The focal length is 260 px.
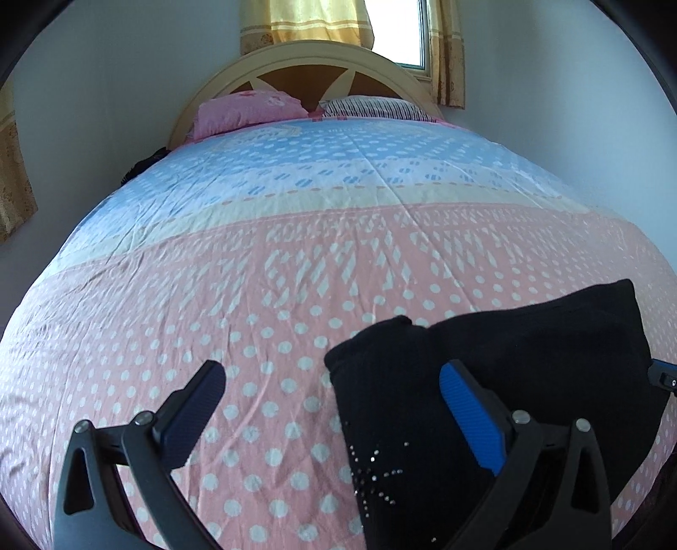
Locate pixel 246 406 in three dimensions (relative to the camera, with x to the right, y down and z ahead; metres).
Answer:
(-0.050, 0.069, 0.135)

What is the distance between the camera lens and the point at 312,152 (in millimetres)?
545

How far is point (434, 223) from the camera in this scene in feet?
0.925

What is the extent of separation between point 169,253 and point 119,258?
0.103 m

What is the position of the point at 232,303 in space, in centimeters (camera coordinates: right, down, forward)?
(-8.0, 1.2, 20.0)

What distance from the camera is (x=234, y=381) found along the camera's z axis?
0.487 ft

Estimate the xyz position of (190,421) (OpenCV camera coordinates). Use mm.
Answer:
(-48, 45, 70)

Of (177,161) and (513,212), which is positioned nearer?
(513,212)

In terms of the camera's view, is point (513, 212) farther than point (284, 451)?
Yes

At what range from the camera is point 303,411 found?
5.25 inches

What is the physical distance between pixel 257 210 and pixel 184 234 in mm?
103

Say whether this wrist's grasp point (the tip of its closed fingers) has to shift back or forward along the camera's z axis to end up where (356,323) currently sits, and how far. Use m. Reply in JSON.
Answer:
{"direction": "forward", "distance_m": 0.051}

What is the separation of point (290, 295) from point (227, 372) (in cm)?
7.9

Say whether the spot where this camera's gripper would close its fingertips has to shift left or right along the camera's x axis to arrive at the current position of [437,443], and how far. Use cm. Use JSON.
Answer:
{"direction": "right", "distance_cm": 4.6}

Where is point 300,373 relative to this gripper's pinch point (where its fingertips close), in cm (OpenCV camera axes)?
(-1.8, 1.7, 2.2)

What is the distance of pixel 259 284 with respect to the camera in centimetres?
21.5

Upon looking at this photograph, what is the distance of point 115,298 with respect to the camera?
21.2 cm

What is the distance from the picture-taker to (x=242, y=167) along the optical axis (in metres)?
0.493

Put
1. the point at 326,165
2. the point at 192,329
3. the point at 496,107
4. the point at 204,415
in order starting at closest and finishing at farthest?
the point at 204,415 → the point at 192,329 → the point at 326,165 → the point at 496,107

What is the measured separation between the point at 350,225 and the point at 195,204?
0.870 ft

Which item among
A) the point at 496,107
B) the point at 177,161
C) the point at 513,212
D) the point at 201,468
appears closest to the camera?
the point at 201,468

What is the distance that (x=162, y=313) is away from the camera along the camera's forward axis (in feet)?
0.637

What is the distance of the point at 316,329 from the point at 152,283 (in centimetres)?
18.6

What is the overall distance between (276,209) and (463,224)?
0.235 m

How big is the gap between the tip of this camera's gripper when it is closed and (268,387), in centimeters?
4.8

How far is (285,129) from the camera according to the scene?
0.854 meters

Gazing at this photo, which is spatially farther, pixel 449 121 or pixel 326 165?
pixel 449 121
